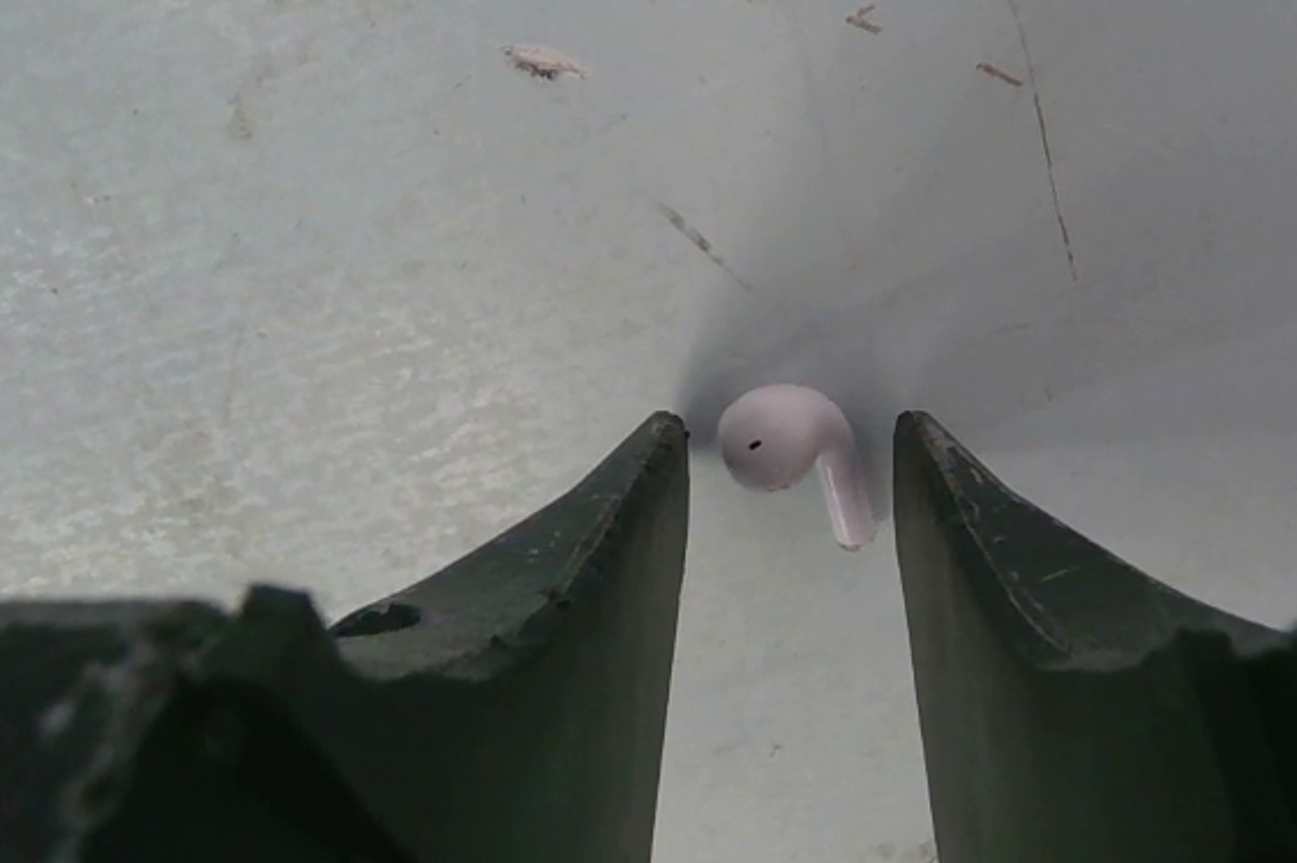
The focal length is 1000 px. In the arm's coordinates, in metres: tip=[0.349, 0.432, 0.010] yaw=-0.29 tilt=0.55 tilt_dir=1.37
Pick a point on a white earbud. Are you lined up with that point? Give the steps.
White earbud: at (785, 430)
Going straight down, the gripper lands at: (785, 429)
Error right in the image ≈ 0.000 m
Error up in the image ≈ 0.002 m
Image right, in the arm's axes = (cos(yaw), sin(yaw)) = (cos(-0.29), sin(-0.29)) = (0.958, -0.286)
Image up, in the arm's axes = (-sin(yaw), cos(yaw)) = (0.286, 0.958)
Move = error right × image right + error up × image up = 0.000 × (0.958, -0.286) + 0.002 × (0.286, 0.958) = (0.001, 0.002) m
Goal = tip + move = (0.349, 0.432) + (0.001, 0.002) = (0.350, 0.434) m
Distance to move = √(0.001² + 0.002²) = 0.002 m
Lined up (within 0.02 m)? 0.002 < 0.02, so yes
